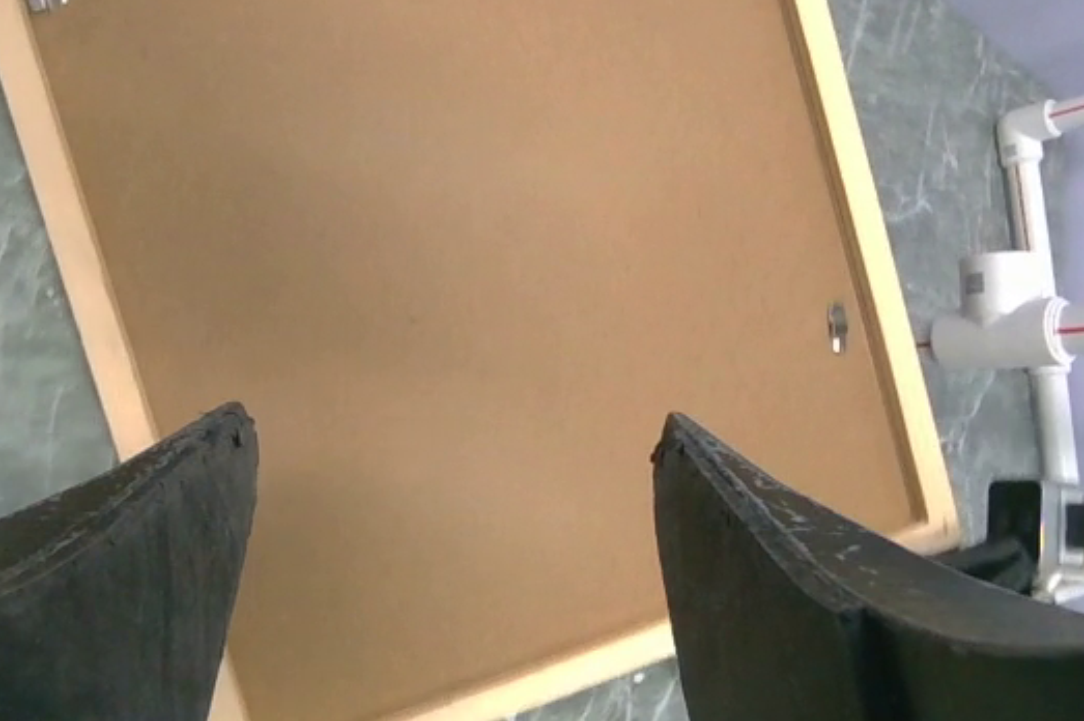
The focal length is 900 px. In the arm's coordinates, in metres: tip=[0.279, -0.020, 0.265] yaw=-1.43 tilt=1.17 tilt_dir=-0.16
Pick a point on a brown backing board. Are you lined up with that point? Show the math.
Brown backing board: pixel (430, 88)
Where the gripper would land if it went straight down: (108, 456)
Error right in the picture ~ 0.094 m
Error up in the picture ~ 0.151 m
Picture right, in the arm's axes = (cos(yaw), sin(yaw)) = (cos(-1.43), sin(-1.43)) = (0.140, -0.990)
Picture up, in the arm's axes = (-sin(yaw), cos(yaw)) = (0.990, 0.140)
Move = error right * picture right + error up * picture up = 0.094 * (0.140, -0.990) + 0.151 * (0.990, 0.140) = (0.163, -0.072) m
New position = tip + move = (0.279, -0.020) + (0.163, -0.072) = (0.442, -0.092) m
Length of the move = sqrt(0.163**2 + (-0.072)**2) = 0.178 m
Lined up (within 0.02 m)? 0.178 >= 0.02, so no
